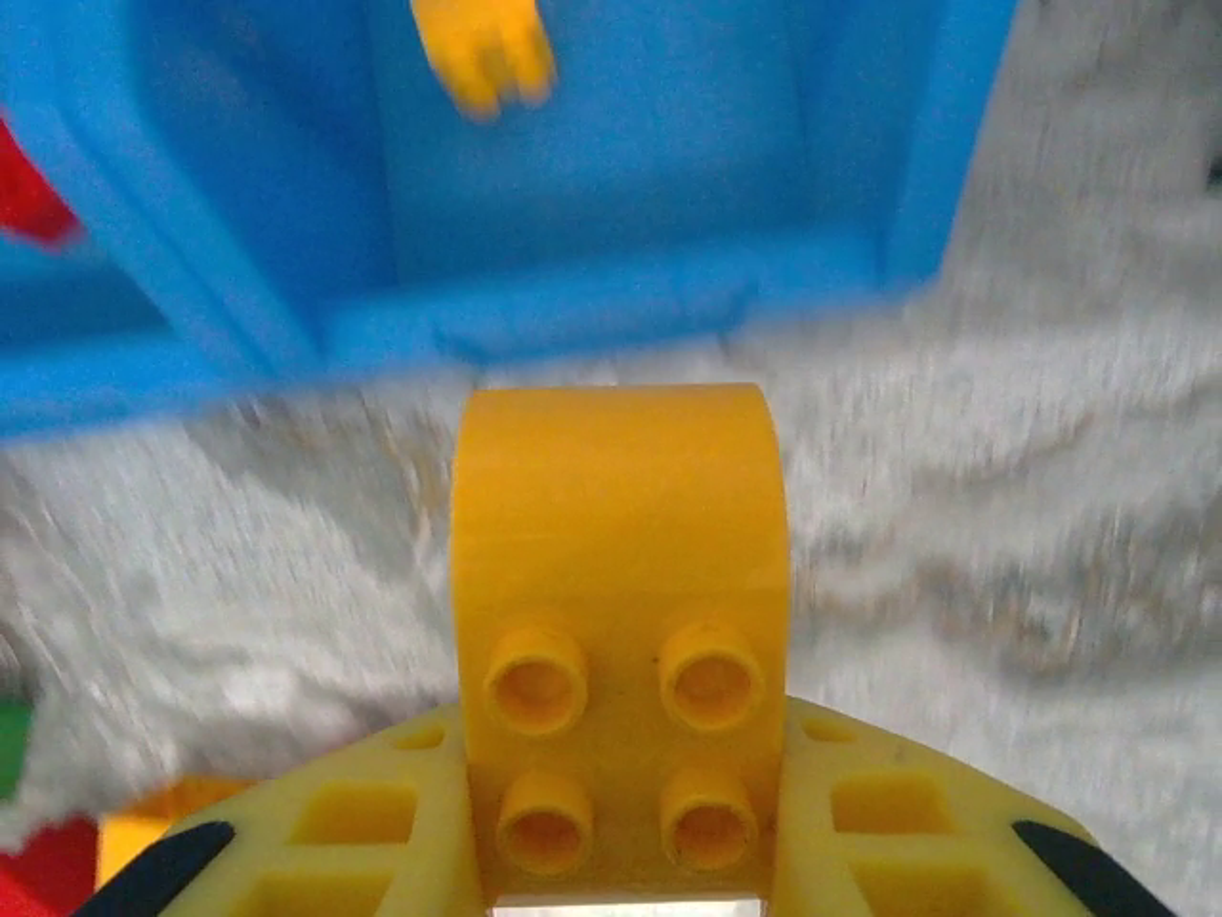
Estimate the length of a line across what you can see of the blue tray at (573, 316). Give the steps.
True size ~ 16.8 cm
Edge pixels: (77, 219), (953, 219)
Size in pixels = 953 - 77 = 876 px
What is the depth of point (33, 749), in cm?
23.9
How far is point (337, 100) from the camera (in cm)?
19.9
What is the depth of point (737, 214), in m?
0.218
